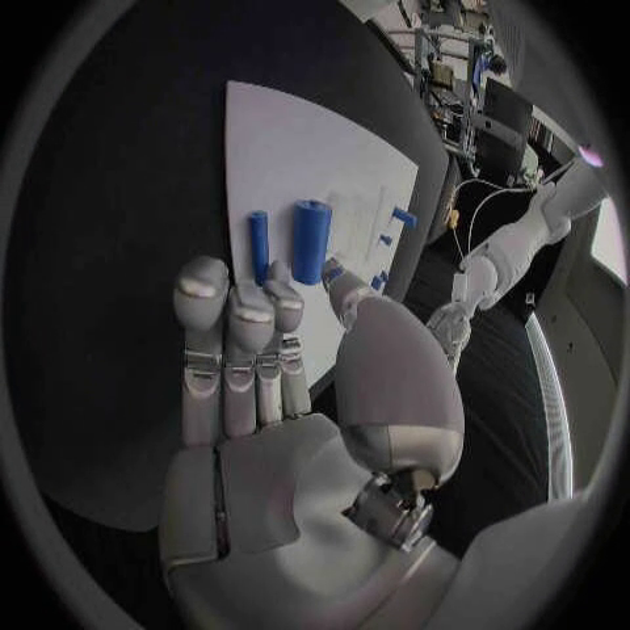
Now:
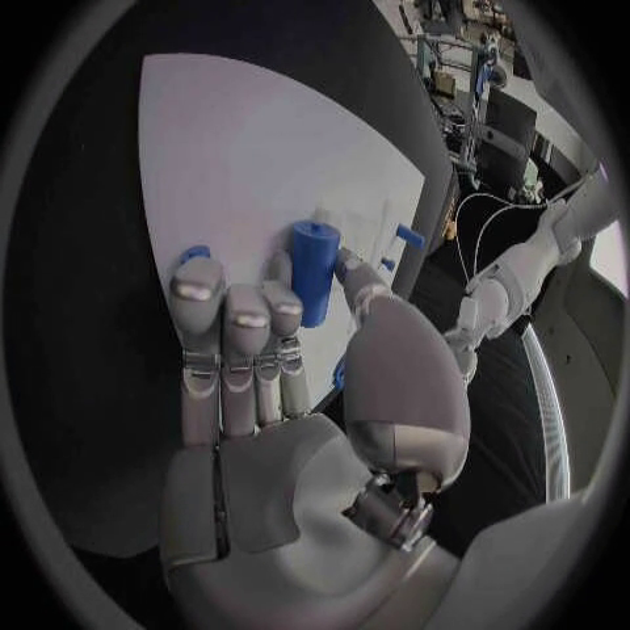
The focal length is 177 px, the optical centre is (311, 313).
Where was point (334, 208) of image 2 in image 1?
[341, 191]
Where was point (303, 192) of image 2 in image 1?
[320, 179]
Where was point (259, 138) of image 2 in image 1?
[293, 142]
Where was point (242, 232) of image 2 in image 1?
[280, 204]
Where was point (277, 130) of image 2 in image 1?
[304, 137]
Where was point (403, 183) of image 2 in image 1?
[398, 171]
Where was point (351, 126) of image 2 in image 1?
[352, 130]
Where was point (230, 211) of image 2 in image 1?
[274, 189]
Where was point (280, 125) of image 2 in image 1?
[305, 133]
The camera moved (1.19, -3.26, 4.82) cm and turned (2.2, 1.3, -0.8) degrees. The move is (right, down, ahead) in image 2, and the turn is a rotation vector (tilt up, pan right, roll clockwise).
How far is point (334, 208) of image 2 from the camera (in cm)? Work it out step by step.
Same point in image 1: (341, 191)
Lens distortion: too large to triangulate
Estimated depth: about 14.0 cm
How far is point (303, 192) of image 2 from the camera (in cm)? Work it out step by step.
Same point in image 1: (320, 179)
Lens distortion: too large to triangulate
Estimated depth: about 11.3 cm
